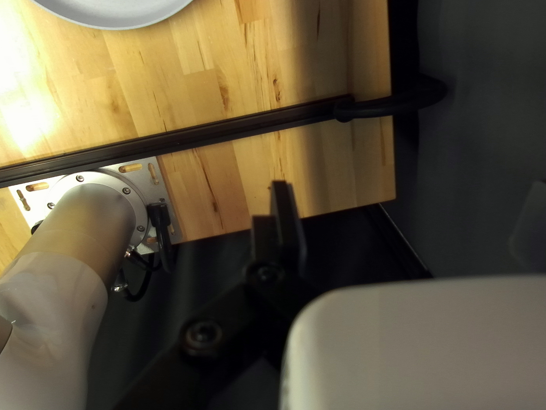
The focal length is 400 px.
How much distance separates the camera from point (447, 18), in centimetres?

45.5 centimetres

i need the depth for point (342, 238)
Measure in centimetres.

80.9 centimetres

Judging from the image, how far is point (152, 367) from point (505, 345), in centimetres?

6.8 centimetres

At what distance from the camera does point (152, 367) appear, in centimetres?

8.6 centimetres

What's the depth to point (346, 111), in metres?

0.447 metres

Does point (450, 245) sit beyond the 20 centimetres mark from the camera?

yep

